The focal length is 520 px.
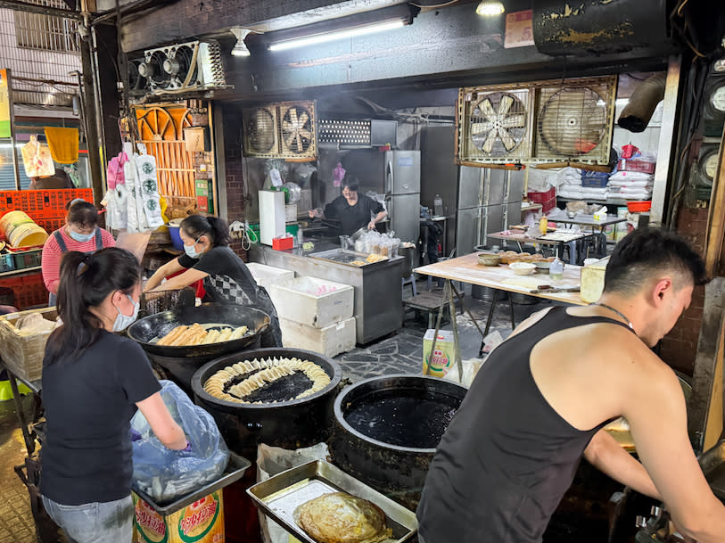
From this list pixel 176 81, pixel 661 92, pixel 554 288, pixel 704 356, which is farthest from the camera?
pixel 176 81

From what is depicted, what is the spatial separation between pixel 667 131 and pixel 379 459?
3783 mm

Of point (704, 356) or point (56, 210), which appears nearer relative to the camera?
point (704, 356)

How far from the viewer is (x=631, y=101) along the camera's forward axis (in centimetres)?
464

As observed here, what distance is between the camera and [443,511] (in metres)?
2.03

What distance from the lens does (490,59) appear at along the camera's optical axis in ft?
16.5

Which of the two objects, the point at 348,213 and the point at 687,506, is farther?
the point at 348,213

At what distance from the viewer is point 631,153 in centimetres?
1387

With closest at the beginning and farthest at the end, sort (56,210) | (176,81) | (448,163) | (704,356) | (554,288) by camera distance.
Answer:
(704,356), (554,288), (176,81), (56,210), (448,163)

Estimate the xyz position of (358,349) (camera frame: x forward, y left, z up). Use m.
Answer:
(7.72, 0.07, -1.17)

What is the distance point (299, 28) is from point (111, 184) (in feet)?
9.05

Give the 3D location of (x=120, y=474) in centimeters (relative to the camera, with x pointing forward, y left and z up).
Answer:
(249, 117, -98)

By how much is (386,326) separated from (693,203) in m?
4.57

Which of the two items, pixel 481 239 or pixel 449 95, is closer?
pixel 449 95

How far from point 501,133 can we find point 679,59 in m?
1.81

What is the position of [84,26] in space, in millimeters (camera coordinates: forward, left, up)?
(7390, 4007, 3531)

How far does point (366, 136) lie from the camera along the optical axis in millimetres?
10660

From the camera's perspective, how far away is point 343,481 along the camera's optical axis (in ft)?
9.56

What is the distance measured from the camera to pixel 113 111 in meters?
8.23

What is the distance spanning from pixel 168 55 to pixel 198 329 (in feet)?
15.4

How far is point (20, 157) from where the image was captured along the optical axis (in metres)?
15.2

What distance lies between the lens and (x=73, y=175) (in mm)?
14749

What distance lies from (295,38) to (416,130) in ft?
21.1
